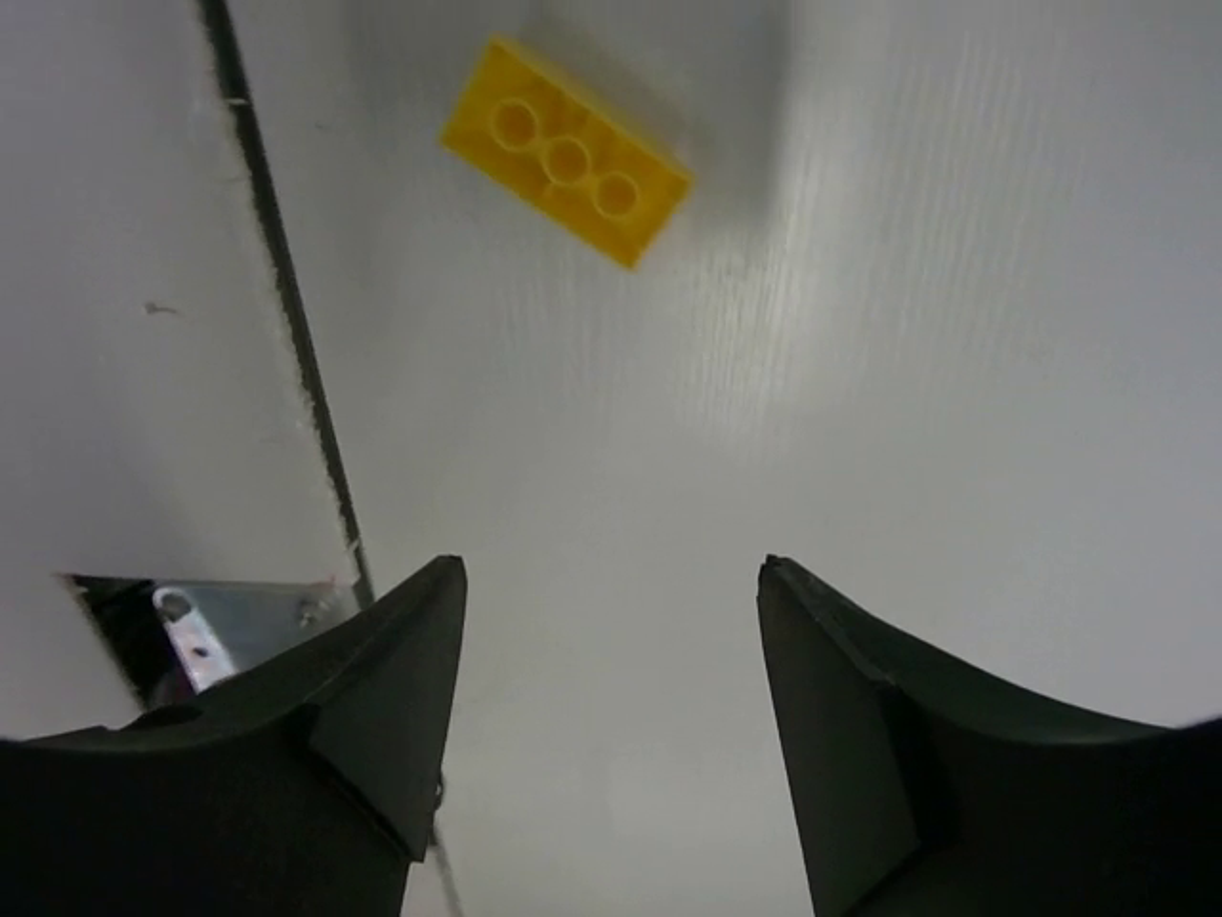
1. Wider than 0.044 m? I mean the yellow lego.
No
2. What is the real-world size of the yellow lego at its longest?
Somewhere around 0.060 m.
